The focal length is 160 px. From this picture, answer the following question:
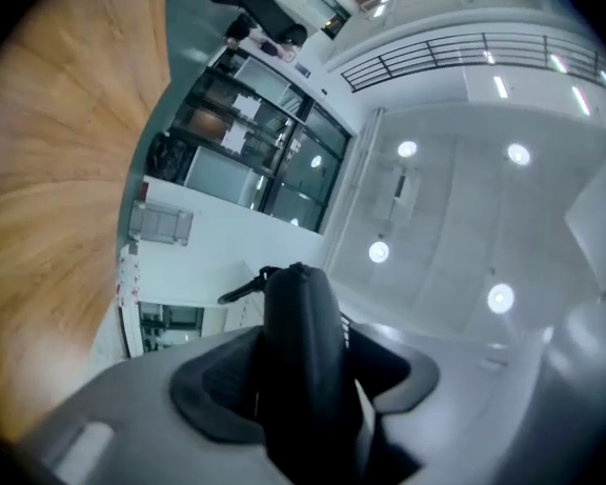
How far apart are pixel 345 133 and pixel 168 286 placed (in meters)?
5.950

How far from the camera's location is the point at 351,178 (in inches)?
170.83

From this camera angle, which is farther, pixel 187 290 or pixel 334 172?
pixel 334 172

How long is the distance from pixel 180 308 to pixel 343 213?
479.4 cm

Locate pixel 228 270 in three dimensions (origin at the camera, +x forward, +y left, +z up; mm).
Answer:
(3062, 1533, -582)

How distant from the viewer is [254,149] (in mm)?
3063

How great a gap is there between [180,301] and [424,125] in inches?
295.30

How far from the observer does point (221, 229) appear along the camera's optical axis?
281.5cm

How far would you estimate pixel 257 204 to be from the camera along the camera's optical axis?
3481 millimetres

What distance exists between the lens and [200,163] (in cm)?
257.9

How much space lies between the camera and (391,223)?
4168 mm

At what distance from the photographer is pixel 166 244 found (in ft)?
7.378

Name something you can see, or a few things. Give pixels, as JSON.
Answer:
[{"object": "case", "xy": [299, 340]}]

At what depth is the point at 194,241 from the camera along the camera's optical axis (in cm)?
254.3

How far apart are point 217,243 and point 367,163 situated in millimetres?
4337

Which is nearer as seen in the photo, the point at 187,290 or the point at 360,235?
the point at 187,290

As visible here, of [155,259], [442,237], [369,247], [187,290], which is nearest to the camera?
[155,259]

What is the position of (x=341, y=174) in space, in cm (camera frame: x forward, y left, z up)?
(438.2, -111.6, 199.9)
